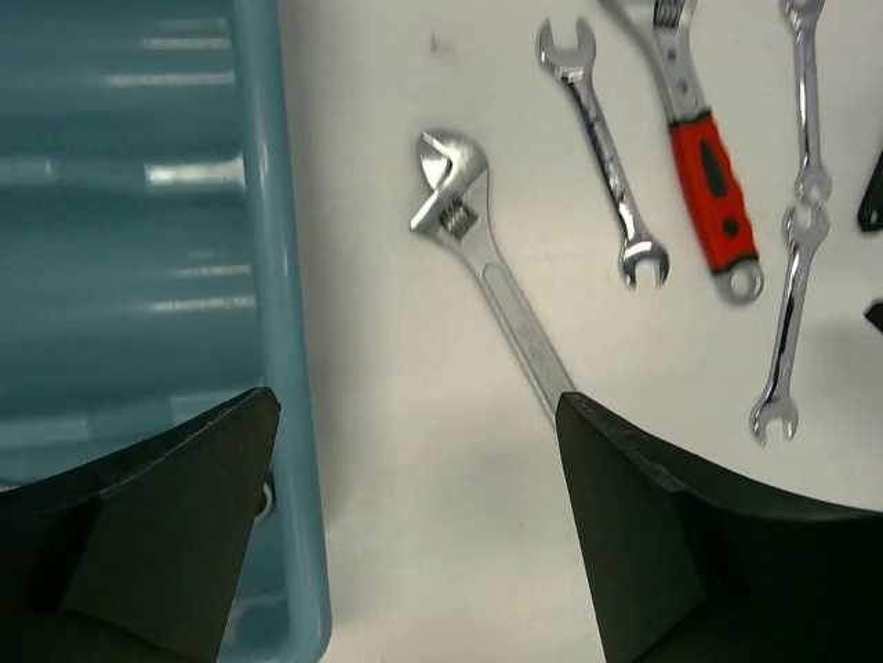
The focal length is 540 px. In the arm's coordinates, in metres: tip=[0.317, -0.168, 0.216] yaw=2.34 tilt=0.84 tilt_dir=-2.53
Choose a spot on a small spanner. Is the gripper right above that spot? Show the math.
Small spanner: at (569, 65)
Where the gripper would land: (375, 350)
Error right in the image ~ 0.122 m
Error up in the image ~ 0.182 m
Image right, in the arm's axes = (cos(yaw), sin(yaw)) = (cos(2.34), sin(2.34)) = (-0.696, 0.718)
Image up, in the arm's axes = (-sin(yaw), cos(yaw)) = (-0.718, -0.696)
Move = error right * image right + error up * image up = 0.122 * (-0.696, 0.718) + 0.182 * (-0.718, -0.696) = (-0.216, -0.039) m
Target = tip + move = (0.317, -0.168) + (-0.216, -0.039) = (0.101, -0.207) m
Length of the move = sqrt((-0.216)**2 + (-0.039)**2) = 0.219 m
Lined up (within 0.02 m)? 0.219 >= 0.02, so no
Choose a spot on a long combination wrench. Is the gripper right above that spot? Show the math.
Long combination wrench: at (805, 234)
Where the gripper would land: (375, 350)
Error right in the image ~ 0.299 m
Error up in the image ~ 0.081 m
Image right, in the arm's axes = (cos(yaw), sin(yaw)) = (cos(2.34), sin(2.34)) = (-0.696, 0.718)
Image up, in the arm's axes = (-sin(yaw), cos(yaw)) = (-0.718, -0.696)
Move = error right * image right + error up * image up = 0.299 * (-0.696, 0.718) + 0.081 * (-0.718, -0.696) = (-0.266, 0.158) m
Target = tip + move = (0.317, -0.168) + (-0.266, 0.158) = (0.051, -0.010) m
Length of the move = sqrt((-0.266)**2 + 0.158**2) = 0.309 m
Lined up (within 0.02 m)? 0.309 >= 0.02, so no
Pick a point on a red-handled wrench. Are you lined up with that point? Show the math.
Red-handled wrench: at (657, 24)
Where the gripper would land: (375, 350)
Error right in the image ~ 0.176 m
Error up in the image ~ 0.207 m
Image right, in the arm's axes = (cos(yaw), sin(yaw)) = (cos(2.34), sin(2.34)) = (-0.696, 0.718)
Image up, in the arm's axes = (-sin(yaw), cos(yaw)) = (-0.718, -0.696)
Move = error right * image right + error up * image up = 0.176 * (-0.696, 0.718) + 0.207 * (-0.718, -0.696) = (-0.271, -0.018) m
Target = tip + move = (0.317, -0.168) + (-0.271, -0.018) = (0.046, -0.186) m
Length of the move = sqrt((-0.271)**2 + (-0.018)**2) = 0.272 m
Lined up (within 0.02 m)? 0.272 >= 0.02, so no
